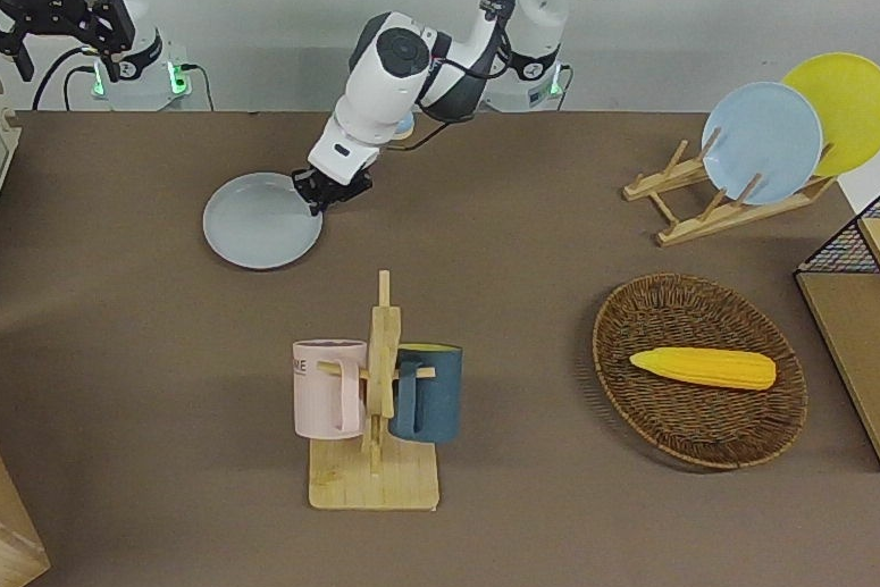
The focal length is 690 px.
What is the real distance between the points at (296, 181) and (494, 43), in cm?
33.5
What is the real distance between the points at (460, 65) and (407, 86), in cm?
11.3
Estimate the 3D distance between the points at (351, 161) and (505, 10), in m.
0.276
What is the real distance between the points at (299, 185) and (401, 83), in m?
0.255
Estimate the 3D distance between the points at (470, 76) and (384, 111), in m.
0.135
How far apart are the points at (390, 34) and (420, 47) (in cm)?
4.0
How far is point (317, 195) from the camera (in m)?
1.068
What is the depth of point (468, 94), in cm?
91.4
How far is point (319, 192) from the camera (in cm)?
105.2
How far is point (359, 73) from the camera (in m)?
0.856
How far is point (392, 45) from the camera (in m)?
0.832
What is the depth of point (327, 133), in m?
0.925
